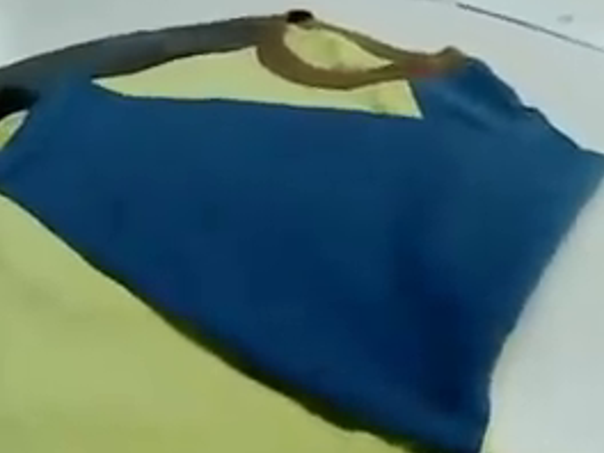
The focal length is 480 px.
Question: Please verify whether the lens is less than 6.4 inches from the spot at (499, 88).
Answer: No.

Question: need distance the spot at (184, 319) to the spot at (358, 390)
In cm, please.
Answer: Roughly 6.4 centimetres.

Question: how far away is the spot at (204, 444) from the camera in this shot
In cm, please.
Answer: Roughly 12.4 centimetres from the viewpoint.

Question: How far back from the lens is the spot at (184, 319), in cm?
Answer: 15.7 centimetres from the camera.

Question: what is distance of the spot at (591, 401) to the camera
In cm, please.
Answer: The spot at (591, 401) sits about 11.2 centimetres away.

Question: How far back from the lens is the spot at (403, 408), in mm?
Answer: Roughly 123 millimetres.

